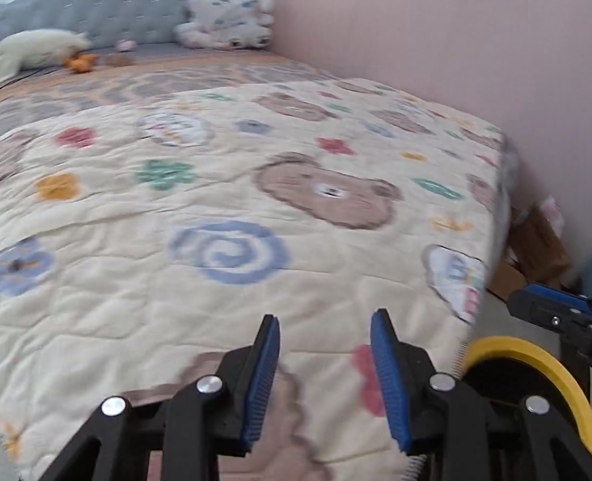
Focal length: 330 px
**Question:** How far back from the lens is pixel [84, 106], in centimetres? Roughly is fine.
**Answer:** 68 centimetres.

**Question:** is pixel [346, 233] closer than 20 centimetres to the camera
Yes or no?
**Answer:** No.

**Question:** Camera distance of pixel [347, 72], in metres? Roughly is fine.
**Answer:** 1.78 metres.

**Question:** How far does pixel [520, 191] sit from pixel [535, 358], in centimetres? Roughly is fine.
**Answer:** 142 centimetres.

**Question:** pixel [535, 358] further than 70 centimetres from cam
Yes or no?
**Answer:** No.

